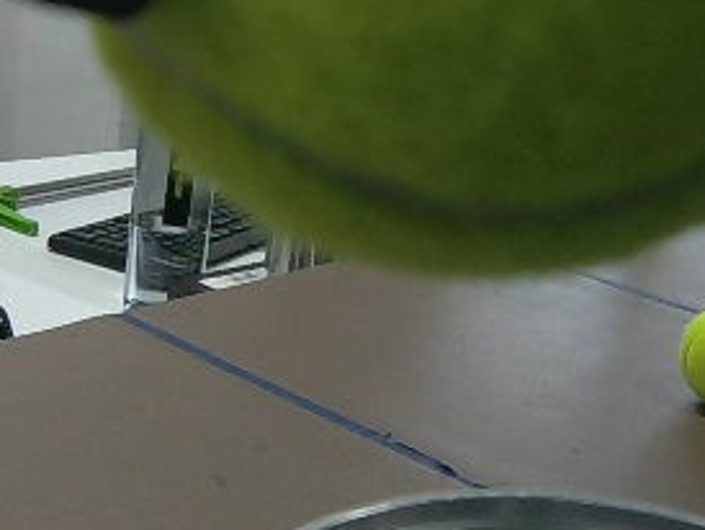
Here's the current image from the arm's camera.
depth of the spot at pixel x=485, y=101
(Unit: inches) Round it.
5 inches

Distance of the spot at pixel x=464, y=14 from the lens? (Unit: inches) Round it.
5 inches

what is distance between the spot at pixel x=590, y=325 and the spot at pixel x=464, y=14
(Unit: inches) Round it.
31 inches

